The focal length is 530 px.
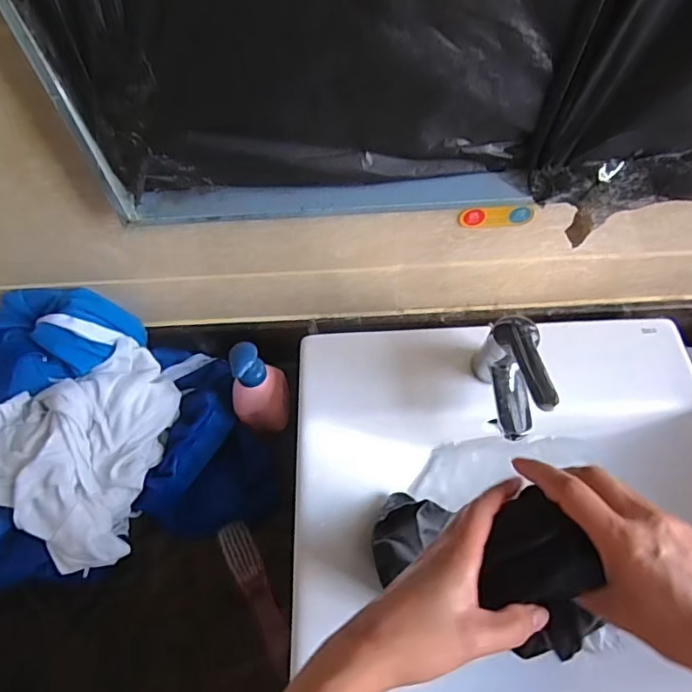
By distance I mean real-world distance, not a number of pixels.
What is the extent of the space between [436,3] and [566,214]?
0.914 feet

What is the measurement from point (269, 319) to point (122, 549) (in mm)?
333

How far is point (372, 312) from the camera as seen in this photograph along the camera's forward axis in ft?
2.357

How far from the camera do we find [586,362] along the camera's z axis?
25.62 inches

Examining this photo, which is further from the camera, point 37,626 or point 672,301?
point 672,301

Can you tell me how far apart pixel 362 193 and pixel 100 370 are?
1.321ft

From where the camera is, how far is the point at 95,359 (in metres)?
0.663

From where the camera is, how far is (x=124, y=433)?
2.090ft

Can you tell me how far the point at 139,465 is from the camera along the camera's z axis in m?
0.638

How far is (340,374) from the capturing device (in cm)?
65.5

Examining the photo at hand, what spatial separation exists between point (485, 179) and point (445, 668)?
0.410 metres

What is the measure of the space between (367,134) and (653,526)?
1.187ft

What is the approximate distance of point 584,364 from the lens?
0.651 m

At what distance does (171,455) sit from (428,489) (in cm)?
31.7

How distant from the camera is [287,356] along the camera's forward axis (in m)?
0.743

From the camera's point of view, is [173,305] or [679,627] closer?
[679,627]

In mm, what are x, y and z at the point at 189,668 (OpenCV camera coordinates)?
(-177, 364, 600)

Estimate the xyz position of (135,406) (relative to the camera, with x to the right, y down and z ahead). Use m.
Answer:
(-0.258, 0.074, 0.650)

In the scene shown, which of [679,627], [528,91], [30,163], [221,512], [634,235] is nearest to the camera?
[679,627]

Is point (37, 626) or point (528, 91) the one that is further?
point (37, 626)

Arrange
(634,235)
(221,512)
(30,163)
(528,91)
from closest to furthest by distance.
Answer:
(528,91) → (30,163) → (634,235) → (221,512)

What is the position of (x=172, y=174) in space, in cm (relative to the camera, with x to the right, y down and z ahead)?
(-16.1, -15.9, 49.2)

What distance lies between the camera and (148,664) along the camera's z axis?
597 millimetres
